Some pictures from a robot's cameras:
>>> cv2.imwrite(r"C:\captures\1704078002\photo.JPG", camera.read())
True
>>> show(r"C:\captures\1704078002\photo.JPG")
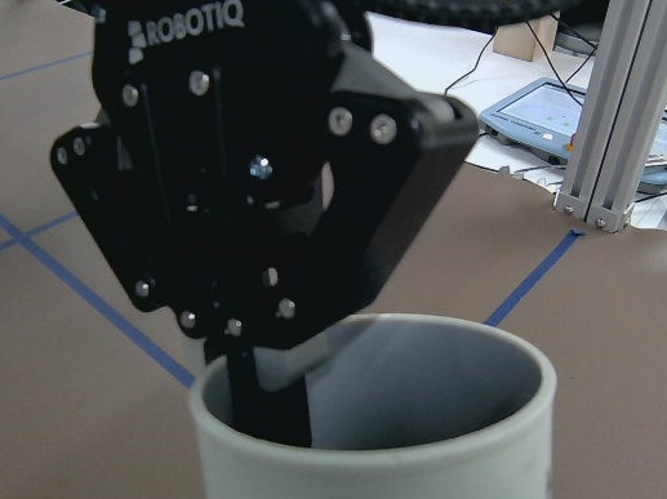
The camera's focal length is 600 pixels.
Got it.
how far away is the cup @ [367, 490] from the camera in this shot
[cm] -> approximately 13 cm
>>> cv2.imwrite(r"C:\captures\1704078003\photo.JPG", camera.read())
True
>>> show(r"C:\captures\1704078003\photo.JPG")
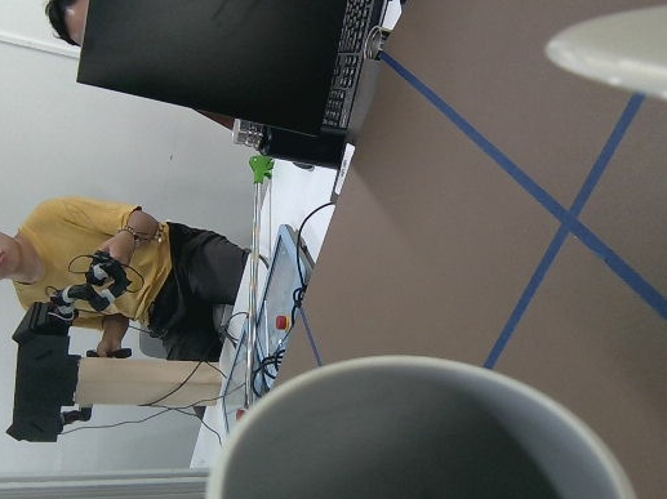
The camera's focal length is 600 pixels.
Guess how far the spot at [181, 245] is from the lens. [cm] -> approximately 209 cm
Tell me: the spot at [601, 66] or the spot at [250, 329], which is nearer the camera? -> the spot at [601, 66]
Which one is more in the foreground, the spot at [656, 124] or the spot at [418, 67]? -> the spot at [656, 124]
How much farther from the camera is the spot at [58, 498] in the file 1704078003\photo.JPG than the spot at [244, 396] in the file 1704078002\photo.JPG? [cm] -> 81 cm
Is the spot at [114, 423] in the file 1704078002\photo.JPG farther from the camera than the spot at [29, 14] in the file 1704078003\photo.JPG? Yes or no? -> no
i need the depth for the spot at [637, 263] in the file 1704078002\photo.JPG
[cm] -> approximately 53 cm
